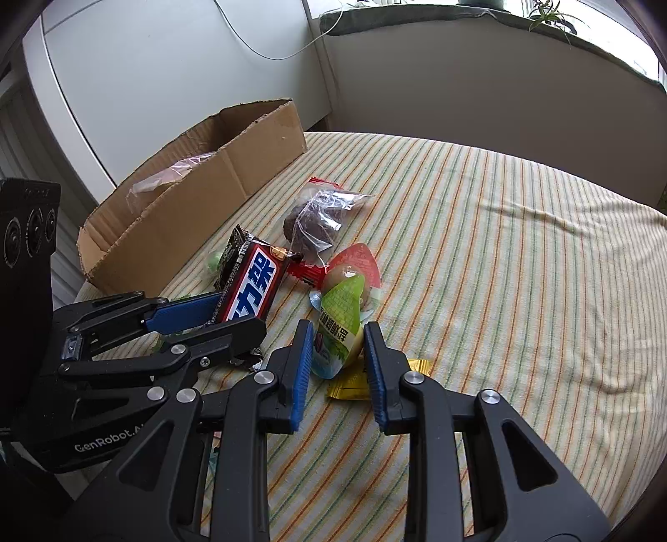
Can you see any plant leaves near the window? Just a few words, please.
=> Yes, at the top right.
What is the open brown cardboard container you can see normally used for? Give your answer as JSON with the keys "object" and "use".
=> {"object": "cardboard box", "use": "storing or carrying things"}
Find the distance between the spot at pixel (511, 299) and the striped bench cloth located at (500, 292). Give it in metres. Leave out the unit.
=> 0.008
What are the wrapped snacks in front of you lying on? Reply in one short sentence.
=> They are lying on a striped cloth.
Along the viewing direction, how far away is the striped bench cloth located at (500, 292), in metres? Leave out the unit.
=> 0.126
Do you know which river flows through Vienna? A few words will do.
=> The Danube
